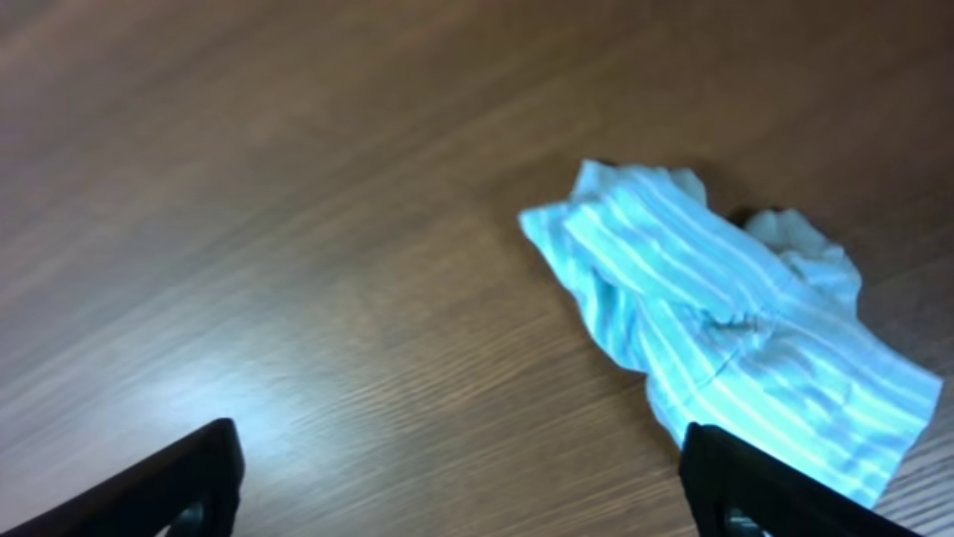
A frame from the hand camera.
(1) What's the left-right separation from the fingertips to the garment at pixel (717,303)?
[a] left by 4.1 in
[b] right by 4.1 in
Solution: b
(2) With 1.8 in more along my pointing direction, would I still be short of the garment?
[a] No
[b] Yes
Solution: b
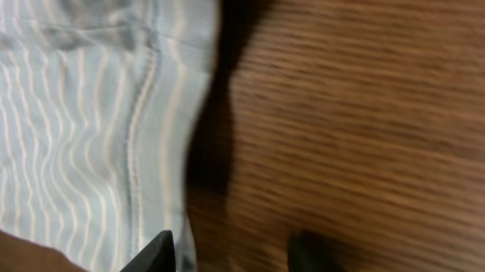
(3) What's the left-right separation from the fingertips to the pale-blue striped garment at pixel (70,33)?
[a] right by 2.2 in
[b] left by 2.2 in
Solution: b
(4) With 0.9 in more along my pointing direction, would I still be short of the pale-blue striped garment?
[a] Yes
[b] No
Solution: a
